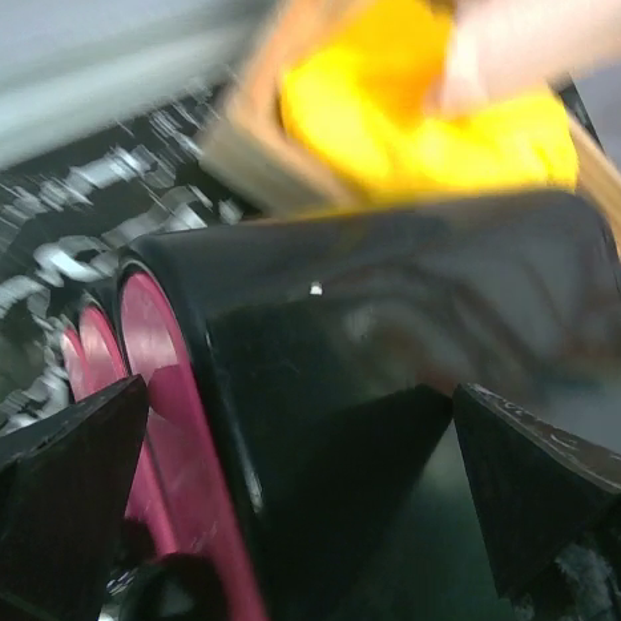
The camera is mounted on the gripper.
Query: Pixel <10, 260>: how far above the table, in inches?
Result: 0.0 inches.
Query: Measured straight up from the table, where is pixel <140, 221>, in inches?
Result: 0.0 inches.
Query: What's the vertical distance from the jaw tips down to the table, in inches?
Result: 6.3 inches.
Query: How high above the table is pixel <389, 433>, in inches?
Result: 7.2 inches.
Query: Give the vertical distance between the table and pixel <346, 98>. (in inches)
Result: 3.6 inches.
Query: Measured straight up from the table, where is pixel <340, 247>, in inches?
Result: 7.1 inches.
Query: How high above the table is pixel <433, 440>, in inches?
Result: 7.2 inches.
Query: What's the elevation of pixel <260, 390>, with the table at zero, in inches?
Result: 7.2 inches.
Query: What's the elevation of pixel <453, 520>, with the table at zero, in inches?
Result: 7.2 inches.
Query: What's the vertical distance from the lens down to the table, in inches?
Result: 11.5 inches.
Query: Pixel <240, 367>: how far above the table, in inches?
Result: 7.2 inches.
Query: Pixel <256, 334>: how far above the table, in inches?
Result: 7.2 inches.
